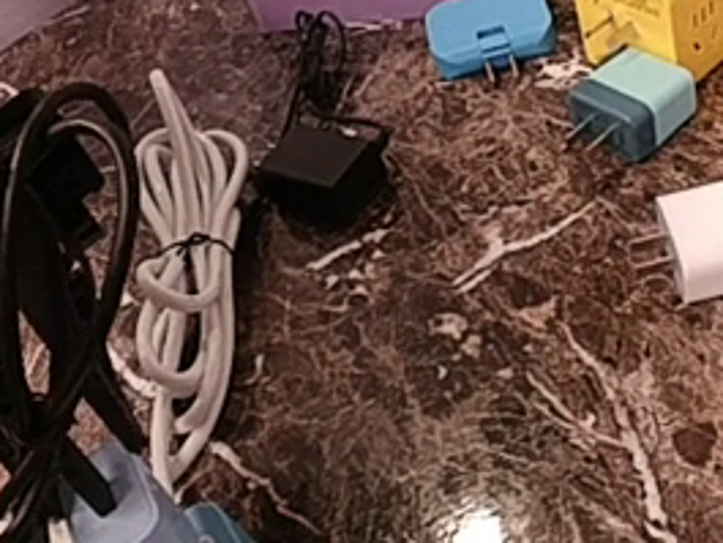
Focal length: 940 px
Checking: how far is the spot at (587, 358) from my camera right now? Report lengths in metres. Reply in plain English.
Estimated at 0.341 m.
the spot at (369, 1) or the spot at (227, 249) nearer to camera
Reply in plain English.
The spot at (227, 249) is closest.
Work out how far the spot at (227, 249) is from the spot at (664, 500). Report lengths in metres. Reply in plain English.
Close to 0.223 m.
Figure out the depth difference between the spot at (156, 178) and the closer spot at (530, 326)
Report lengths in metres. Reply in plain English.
The spot at (156, 178) sits 0.094 m further back.
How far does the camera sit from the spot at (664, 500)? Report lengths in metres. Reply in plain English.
Roughly 0.294 m.
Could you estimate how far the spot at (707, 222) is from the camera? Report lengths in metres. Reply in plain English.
Somewhere near 0.330 m.
